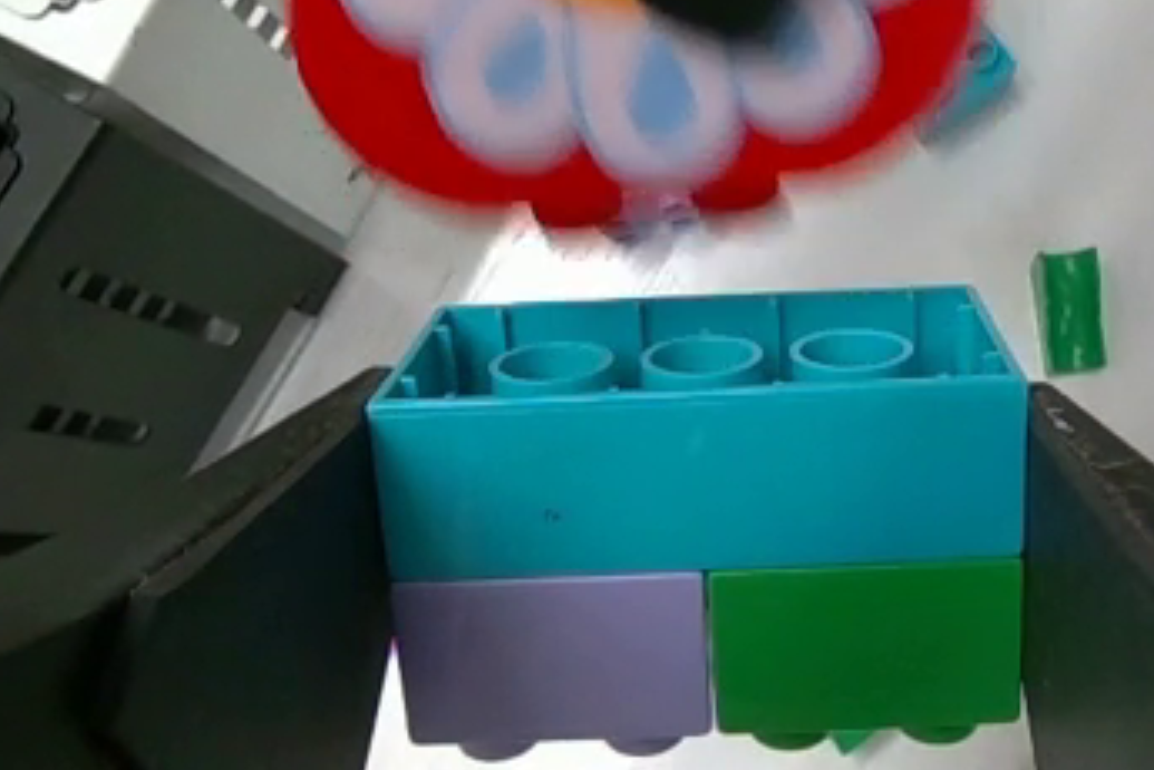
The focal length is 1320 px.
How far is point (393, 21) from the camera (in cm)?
11.4
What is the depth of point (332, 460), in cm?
11.9
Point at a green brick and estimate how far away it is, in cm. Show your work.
Location: (834, 647)
Opposite edges: (715, 662), (1019, 649)
Span in the image = √((1019 - 715)² + (662 - 649)²) = 304 px
Actual span ≈ 3.1 cm
Depth = focal length · actual span / span in the image = 1320 · 3.1 / 304 = 13.5 cm
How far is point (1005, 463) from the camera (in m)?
0.127
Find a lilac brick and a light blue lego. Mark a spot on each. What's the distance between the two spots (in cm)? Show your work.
Lilac brick: pixel (516, 664), depth ≈ 13.3 cm
Light blue lego: pixel (774, 430), depth ≈ 12.6 cm
Difference across the image ≈ 3.6 cm
Depth difference = 13.3 - 12.6 = 0.7 cm
Distance = √(difference across the image² + depth difference²) = √(3.6² + 0.7²) = 3.7 cm
